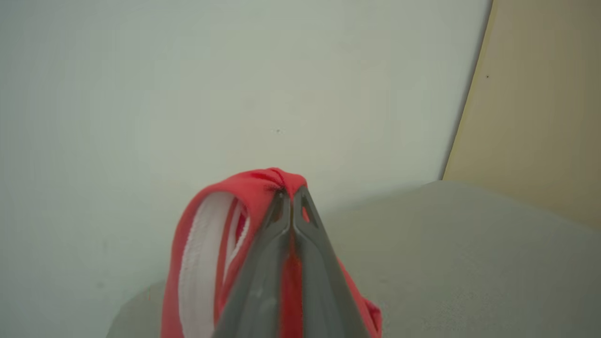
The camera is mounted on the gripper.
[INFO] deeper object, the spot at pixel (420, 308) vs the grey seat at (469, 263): The grey seat at (469, 263).
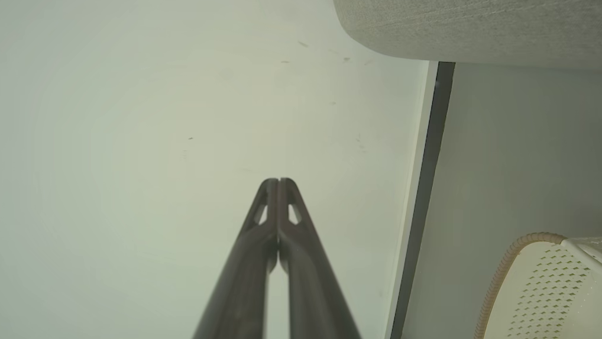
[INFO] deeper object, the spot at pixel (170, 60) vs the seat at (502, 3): The spot at pixel (170, 60).
